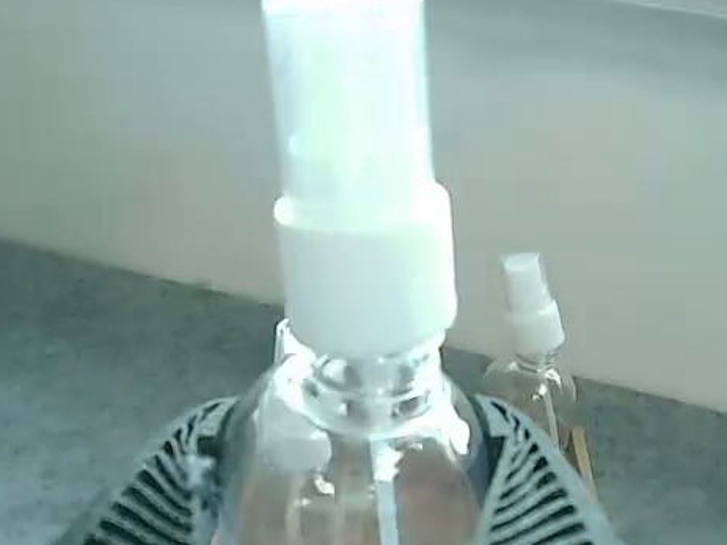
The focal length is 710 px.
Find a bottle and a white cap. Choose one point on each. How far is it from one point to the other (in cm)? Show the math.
Bottle: at (354, 473), depth: about 9.8 cm
White cap: at (361, 214), depth: about 8.5 cm
Gap across the image: about 3.5 cm
Depth gap = 9.8 - 8.5 = 1.3 cm
Distance = sqrt(gap across the image^2 + depth gap^2) = sqrt(3.5^2 + 1.3^2) = 3.7 cm
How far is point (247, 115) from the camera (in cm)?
48.1
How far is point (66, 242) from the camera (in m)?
0.560
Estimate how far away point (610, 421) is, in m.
0.443
